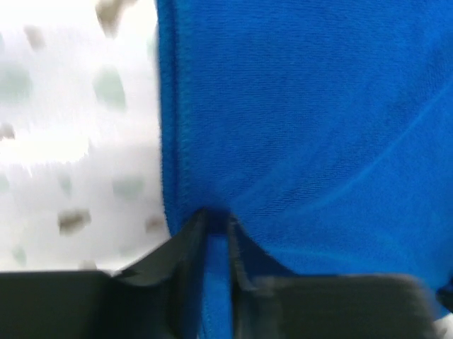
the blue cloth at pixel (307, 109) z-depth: 5.7 inches
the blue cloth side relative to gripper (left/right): right
